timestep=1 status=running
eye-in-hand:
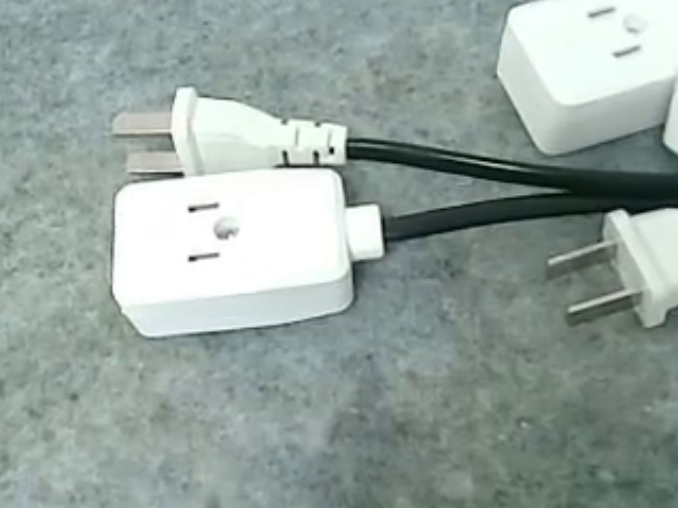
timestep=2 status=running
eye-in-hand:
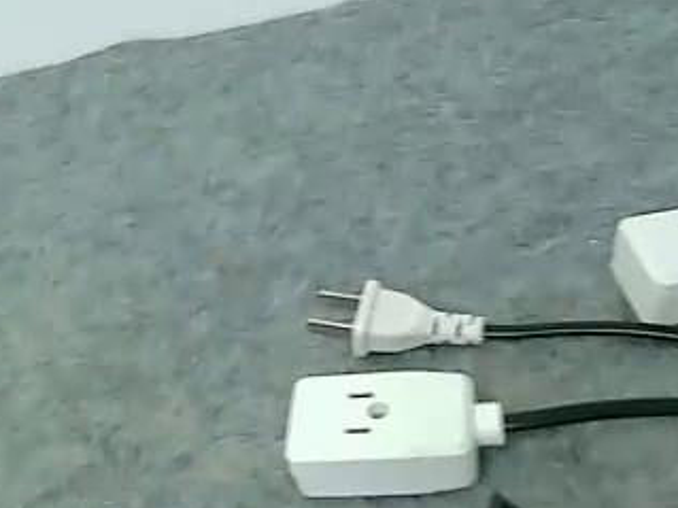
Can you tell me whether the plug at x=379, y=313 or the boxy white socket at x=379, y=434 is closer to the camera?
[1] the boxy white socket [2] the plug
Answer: [1] the boxy white socket
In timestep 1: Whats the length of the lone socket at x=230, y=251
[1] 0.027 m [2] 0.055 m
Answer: [2] 0.055 m
